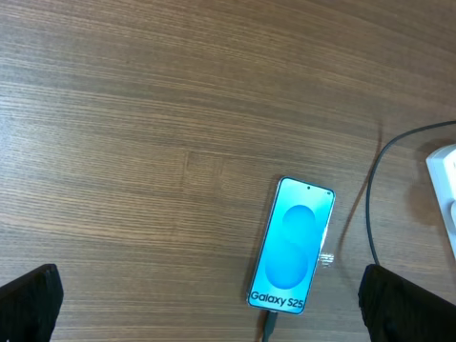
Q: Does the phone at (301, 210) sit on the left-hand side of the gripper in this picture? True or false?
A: false
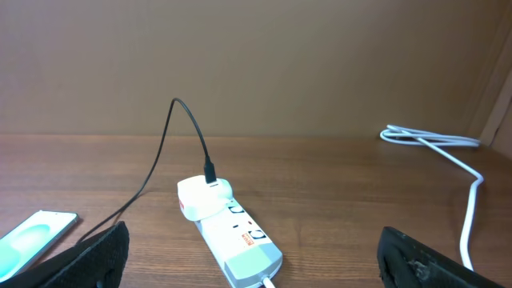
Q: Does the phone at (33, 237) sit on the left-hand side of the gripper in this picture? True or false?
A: true
